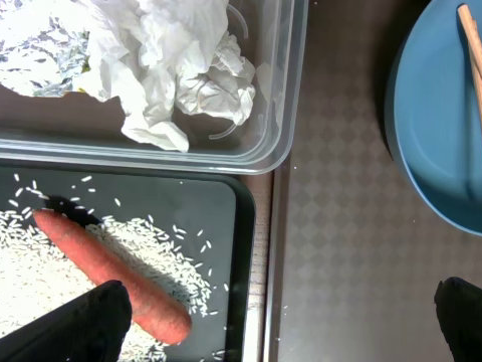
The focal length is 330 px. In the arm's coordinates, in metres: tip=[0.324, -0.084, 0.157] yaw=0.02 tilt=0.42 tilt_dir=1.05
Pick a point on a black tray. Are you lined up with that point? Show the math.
Black tray: at (199, 201)
Spot straight below the gripper: (231, 204)
Error right in the image ≈ -0.025 m
Error up in the image ≈ 0.003 m
Image right, in the arm's axes = (cos(yaw), sin(yaw)) = (cos(0.02), sin(0.02)) = (1.000, 0.020)
Image up, in the arm's axes = (-sin(yaw), cos(yaw)) = (-0.020, 1.000)
Move = error right · image right + error up · image up = -0.025 · (1.000, 0.020) + 0.003 · (-0.020, 1.000) = (-0.025, 0.003) m
Target = tip + move = (0.324, -0.084) + (-0.025, 0.003) = (0.299, -0.081) m
Length of the move = √((-0.025)² + 0.003²) = 0.025 m
Lined up (within 0.02 m)? 0.025 ≥ 0.02, so no
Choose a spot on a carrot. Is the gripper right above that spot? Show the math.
Carrot: at (161, 316)
Spot straight below the gripper: (231, 204)
Error right in the image ≈ -0.051 m
Error up in the image ≈ -0.072 m
Image right, in the arm's axes = (cos(yaw), sin(yaw)) = (cos(0.02), sin(0.02)) = (1.000, 0.020)
Image up, in the arm's axes = (-sin(yaw), cos(yaw)) = (-0.020, 1.000)
Move = error right · image right + error up · image up = -0.051 · (1.000, 0.020) + (-0.072) · (-0.020, 1.000) = (-0.050, -0.073) m
Target = tip + move = (0.324, -0.084) + (-0.050, -0.073) = (0.274, -0.157) m
Length of the move = √((-0.050)² + (-0.073)²) = 0.088 m
Lined up (within 0.02 m)? 0.088 ≥ 0.02, so no
